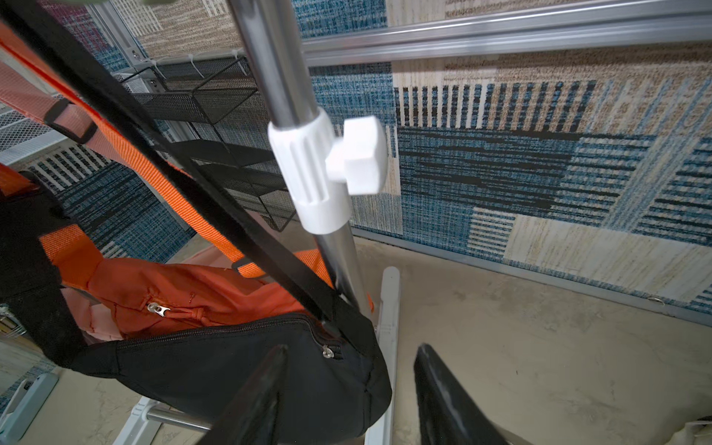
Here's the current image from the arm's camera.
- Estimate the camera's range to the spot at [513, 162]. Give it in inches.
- About 15.3 in from the camera.
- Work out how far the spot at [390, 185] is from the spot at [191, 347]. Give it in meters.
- Close to 0.417 m.
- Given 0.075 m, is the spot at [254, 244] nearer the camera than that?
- no
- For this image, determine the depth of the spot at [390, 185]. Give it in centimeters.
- Its depth is about 53.2 cm.
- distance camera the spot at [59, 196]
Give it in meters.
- Around 0.551 m.
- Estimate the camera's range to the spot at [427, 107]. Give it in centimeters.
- 39.5 cm from the camera.
